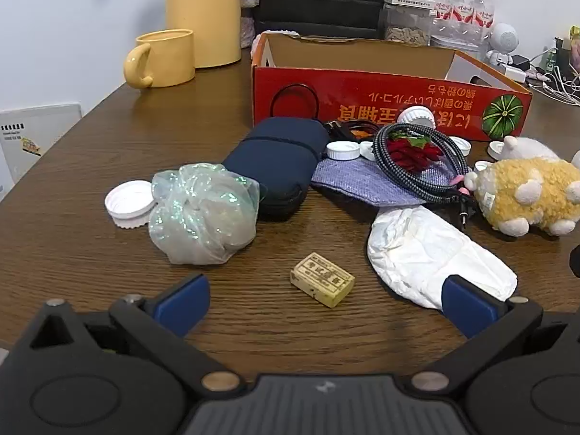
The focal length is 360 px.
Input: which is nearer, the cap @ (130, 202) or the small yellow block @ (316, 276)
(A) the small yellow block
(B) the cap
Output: A
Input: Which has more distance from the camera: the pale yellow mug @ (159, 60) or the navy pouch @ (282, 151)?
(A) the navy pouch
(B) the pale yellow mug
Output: B
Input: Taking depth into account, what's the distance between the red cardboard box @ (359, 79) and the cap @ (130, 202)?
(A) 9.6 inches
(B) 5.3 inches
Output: A
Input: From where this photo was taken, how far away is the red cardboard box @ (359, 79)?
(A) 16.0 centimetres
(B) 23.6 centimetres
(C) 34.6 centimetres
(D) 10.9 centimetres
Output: C
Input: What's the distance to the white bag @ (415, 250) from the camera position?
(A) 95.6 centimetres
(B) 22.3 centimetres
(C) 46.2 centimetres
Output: B
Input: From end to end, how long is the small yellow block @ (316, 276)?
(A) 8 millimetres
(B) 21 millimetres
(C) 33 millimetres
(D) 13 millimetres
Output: C
